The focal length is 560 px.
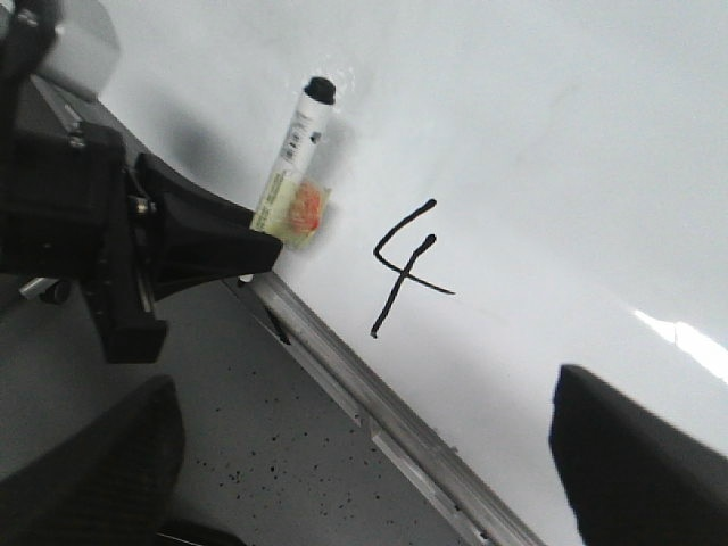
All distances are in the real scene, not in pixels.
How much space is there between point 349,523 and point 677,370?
996mm

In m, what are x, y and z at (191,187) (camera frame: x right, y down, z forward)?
(-0.084, -0.035, 0.265)

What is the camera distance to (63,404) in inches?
48.90

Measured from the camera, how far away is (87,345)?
49.84 inches

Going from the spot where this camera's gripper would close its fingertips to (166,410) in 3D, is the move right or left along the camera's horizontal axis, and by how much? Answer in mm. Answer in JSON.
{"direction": "left", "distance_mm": 38}

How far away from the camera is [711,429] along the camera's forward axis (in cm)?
23.7

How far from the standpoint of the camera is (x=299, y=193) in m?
0.29

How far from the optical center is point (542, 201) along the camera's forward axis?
0.26 meters

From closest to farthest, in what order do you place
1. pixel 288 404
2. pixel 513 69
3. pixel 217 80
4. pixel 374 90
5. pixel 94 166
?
pixel 94 166
pixel 513 69
pixel 374 90
pixel 217 80
pixel 288 404

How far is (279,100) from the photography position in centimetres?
33.4

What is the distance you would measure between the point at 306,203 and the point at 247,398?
0.99 metres

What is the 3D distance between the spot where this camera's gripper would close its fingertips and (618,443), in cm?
4.8

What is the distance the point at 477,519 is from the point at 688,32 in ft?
0.80

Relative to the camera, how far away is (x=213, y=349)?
4.063ft

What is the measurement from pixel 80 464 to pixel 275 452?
1.16 m

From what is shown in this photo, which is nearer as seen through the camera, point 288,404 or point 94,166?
point 94,166

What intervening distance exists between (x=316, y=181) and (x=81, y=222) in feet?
0.42

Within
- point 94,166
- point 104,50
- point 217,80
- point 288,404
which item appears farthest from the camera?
point 288,404

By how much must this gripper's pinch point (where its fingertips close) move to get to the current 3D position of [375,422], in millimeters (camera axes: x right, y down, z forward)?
(3, 60, 200)

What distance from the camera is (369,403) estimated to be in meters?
0.31

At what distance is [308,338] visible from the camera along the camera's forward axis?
33.1cm

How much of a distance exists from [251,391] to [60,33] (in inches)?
42.92

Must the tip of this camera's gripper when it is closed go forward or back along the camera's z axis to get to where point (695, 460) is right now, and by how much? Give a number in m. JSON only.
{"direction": "back", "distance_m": 0.040}

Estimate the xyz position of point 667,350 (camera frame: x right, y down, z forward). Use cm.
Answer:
(12.9, 3.9, 24.2)

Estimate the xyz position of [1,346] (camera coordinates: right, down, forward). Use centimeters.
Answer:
(-84.8, 19.7, 129.9)

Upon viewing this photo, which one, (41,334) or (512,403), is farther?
(41,334)
